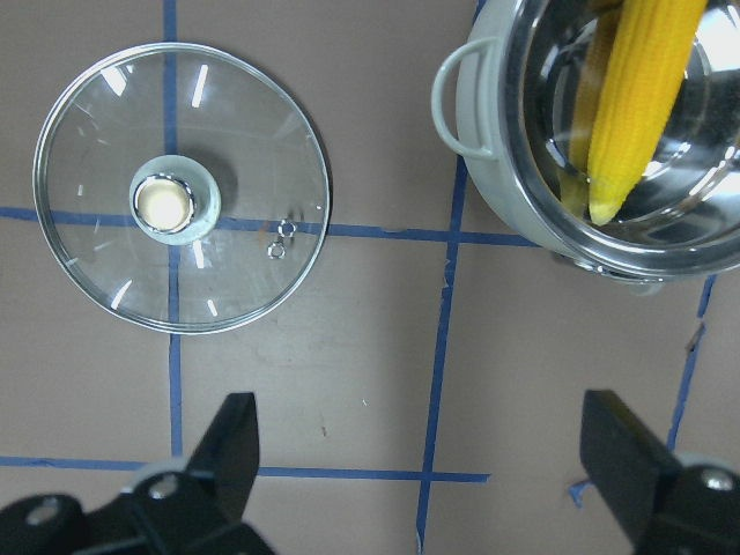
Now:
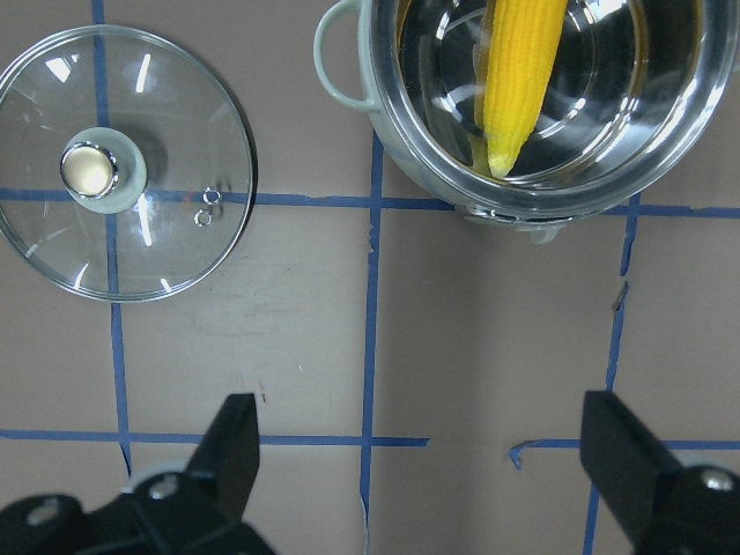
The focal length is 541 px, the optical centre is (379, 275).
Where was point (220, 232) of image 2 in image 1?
[290, 265]
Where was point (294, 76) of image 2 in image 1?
[377, 103]
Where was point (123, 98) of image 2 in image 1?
[191, 119]
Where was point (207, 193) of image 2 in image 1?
[282, 226]
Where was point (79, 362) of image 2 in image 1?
[133, 392]
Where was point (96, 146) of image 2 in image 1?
[171, 177]
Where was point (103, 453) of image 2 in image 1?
hidden
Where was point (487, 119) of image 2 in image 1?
[593, 164]
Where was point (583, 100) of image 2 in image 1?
[688, 143]
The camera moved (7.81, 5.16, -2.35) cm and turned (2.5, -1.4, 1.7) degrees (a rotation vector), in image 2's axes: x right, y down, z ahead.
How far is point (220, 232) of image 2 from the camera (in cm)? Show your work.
In image 1: (290, 265)
Lens distortion: small
Without the rotation = (290, 265) rotated by (-2.5, 1.4, -1.7) degrees = (304, 291)
Parallax in x = 304 − 220 = 84 px
Pixels from centre = 304 − 379 = -75 px
Depth = (focal length × move right − pixels from centre × move ahead) ÷ parallax = (541 × 7.81 − (-75) × (-2.35)) ÷ 84 = (4225.21 − 176.25) ÷ 84 = 4048.96 ÷ 84 = 48.2 cm
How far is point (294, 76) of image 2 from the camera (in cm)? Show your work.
In image 1: (377, 103)
Lens distortion: small
Without the rotation = (377, 103) rotated by (-2.5, 1.4, -1.7) degrees = (385, 129)
Parallax in x = 385 − 294 = 91 px
Pixels from centre = 385 − 379 = 6 px
Depth = (focal length × move right − pixels from centre × move ahead) ÷ parallax = (541 × 7.81 − 6 × (-2.35)) ÷ 91 = (4225.21 − (-14.1)) ÷ 91 = 4239.31 ÷ 91 = 46.6 cm
